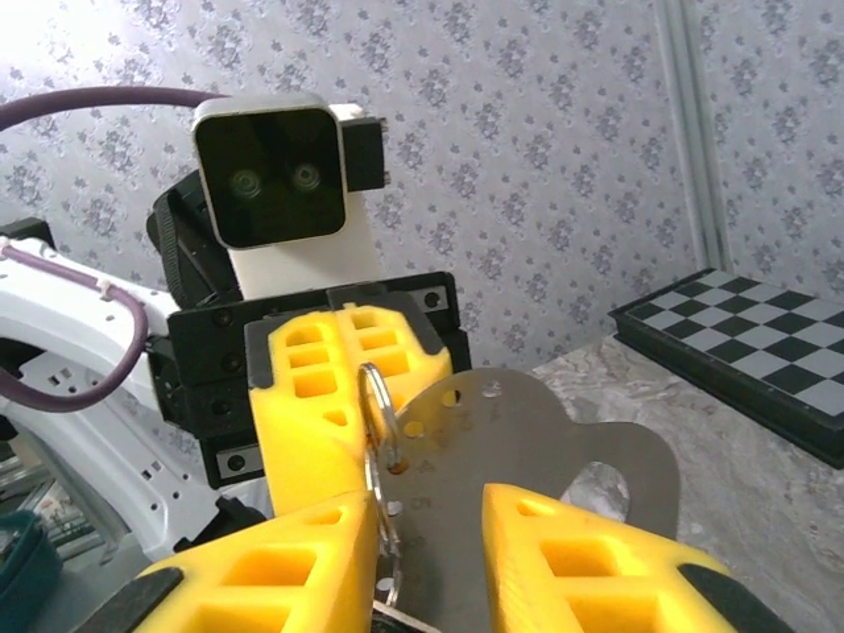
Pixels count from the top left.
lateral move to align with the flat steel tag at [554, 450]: Right by 3.1 centimeters
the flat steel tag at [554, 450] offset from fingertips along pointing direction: 2.9 centimeters
